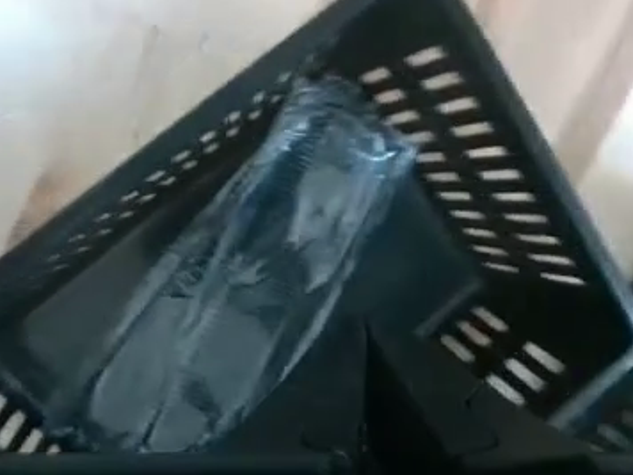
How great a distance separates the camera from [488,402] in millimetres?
69

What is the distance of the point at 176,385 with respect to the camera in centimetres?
15.8

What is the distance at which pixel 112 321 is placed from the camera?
0.529 feet

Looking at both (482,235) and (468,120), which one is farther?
(482,235)

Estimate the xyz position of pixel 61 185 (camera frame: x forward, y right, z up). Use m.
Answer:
(0.155, -0.069, 0.014)

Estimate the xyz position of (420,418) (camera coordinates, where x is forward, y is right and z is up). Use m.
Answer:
(0.068, 0.012, -0.021)

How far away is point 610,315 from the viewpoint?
145mm

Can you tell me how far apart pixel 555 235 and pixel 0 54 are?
5.82 inches

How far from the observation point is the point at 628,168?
0.645 ft

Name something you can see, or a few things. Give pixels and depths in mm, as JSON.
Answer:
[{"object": "black tray", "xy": [491, 178], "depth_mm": 148}]

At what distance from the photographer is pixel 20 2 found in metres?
0.145

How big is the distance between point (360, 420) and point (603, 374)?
3.98 inches

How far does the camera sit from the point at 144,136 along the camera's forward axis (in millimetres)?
158

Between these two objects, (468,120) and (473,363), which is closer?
(468,120)

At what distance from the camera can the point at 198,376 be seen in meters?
0.158

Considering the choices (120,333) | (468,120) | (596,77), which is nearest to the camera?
(468,120)

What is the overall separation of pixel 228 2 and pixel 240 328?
8.9cm
